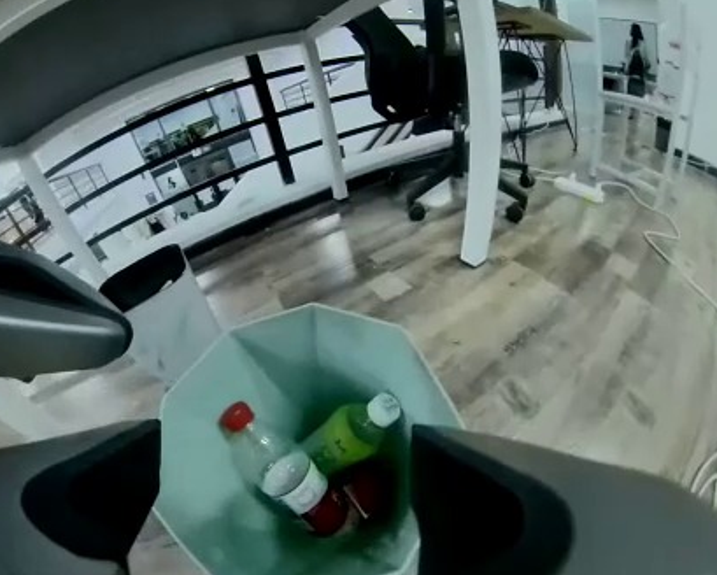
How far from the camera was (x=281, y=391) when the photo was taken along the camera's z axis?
30.3 centimetres

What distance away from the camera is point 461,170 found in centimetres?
101.7

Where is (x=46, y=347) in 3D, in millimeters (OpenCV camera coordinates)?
(-120, 24, 57)

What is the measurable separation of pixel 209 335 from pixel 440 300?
0.525 m

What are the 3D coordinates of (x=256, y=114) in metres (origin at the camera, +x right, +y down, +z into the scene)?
(-0.388, -0.738, 0.953)

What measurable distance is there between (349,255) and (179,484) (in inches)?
29.39

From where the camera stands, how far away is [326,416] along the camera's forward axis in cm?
34.7

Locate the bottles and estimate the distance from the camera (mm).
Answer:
(263,463), 237 mm

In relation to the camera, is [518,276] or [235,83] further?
[235,83]

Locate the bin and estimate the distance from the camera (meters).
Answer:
[188,453], 0.172 meters

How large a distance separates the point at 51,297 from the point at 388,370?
0.263m

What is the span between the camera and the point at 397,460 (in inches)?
11.21

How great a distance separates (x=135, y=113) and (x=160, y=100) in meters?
0.107

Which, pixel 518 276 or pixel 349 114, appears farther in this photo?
pixel 349 114

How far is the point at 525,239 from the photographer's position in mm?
803

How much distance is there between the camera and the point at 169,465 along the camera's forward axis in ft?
0.467

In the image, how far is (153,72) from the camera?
0.527 metres

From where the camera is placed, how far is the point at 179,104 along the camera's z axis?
0.755 meters

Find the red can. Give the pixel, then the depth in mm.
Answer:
(342, 512), 256 mm
